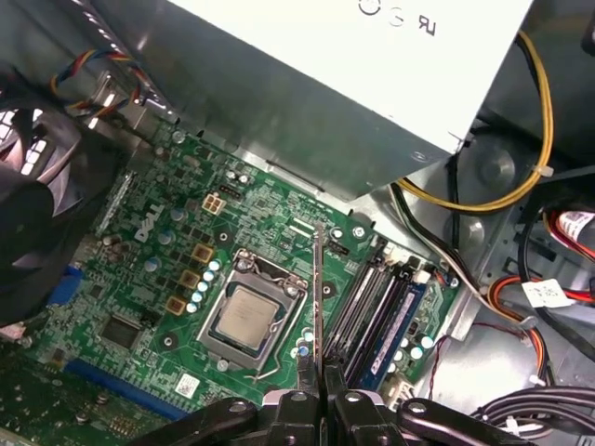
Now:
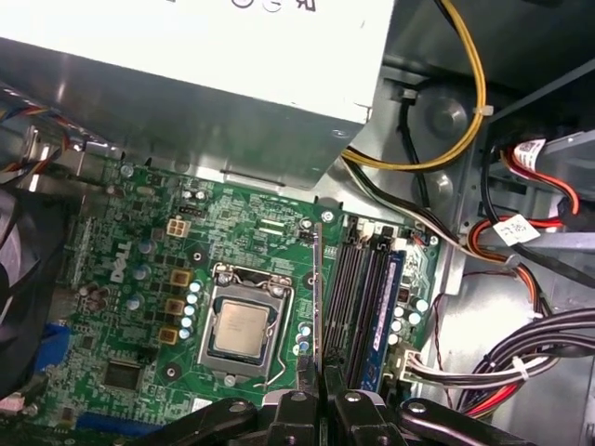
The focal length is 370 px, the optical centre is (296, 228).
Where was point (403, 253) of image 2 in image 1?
[424, 286]
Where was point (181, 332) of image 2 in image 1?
[189, 305]
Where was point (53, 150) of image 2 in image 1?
[119, 99]
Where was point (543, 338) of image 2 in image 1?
[542, 406]
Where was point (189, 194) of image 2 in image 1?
[233, 175]
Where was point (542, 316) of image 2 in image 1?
[545, 384]
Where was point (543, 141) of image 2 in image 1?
[592, 215]
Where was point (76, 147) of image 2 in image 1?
[137, 101]
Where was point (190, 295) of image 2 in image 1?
[206, 272]
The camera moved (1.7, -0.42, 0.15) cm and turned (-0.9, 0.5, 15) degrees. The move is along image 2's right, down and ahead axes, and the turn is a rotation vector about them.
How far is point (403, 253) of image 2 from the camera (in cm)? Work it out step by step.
Match in image 1: (424, 286)
Lens distortion: small
Without the rotation = (424, 286) rotated by (0.9, -0.5, -15) degrees = (430, 245)
Shift in x = 430 - 403 = 27 px
Pixels from centre = 430 - 296 = 134 px
Depth = (focal length * move right - pixels from centre * move ahead) / shift = (370 * 1.7 - 134 * 0.15) / 27 = (629 - 20.1) / 27 = 608.9 / 27 = 22.6 cm
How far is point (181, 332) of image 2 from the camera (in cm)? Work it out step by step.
Match in image 1: (189, 305)
Lens distortion: small
Without the rotation = (189, 305) rotated by (0.9, -0.5, -15) degrees = (209, 325)
Shift in x = 209 - 181 = 28 px
Pixels from centre = 209 - 296 = -87 px
Depth = (focal length * move right - pixels from centre * move ahead) / shift = (370 * 1.7 - (-87) * 0.15) / 28 = (629 - (-13.05)) / 28 = 642.05 / 28 = 22.9 cm
